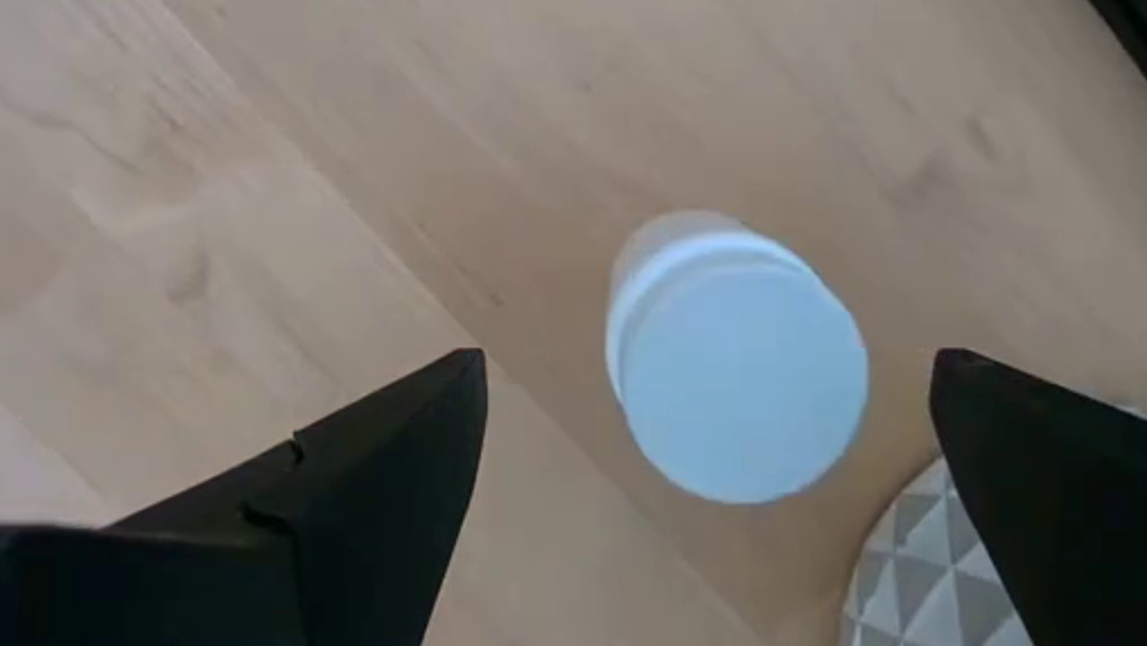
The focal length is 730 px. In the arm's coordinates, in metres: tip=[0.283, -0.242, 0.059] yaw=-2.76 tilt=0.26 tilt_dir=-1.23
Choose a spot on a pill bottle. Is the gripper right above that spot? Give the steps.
Pill bottle: pixel (734, 360)
Going straight down, the gripper lands at: (707, 374)
Gap right in the image ≈ 0.002 m
Gap up in the image ≈ 0.006 m
Image right, in the arm's axes = (cos(yaw), sin(yaw)) = (cos(-2.76), sin(-2.76)) = (-0.928, -0.372)
Image up, in the arm's axes = (-sin(yaw), cos(yaw)) = (0.372, -0.928)
Move = gap right * image right + gap up * image up = 0.002 * (-0.928, -0.372) + 0.006 * (0.372, -0.928) = (0.000, -0.006) m
New position = tip + move = (0.283, -0.242) + (0.000, -0.006) = (0.283, -0.248) m
Distance to move = sqrt(0.000^2 + (-0.006)^2) = 0.006 m
Lined up (within 0.02 m)? 0.006 < 0.02, so yes
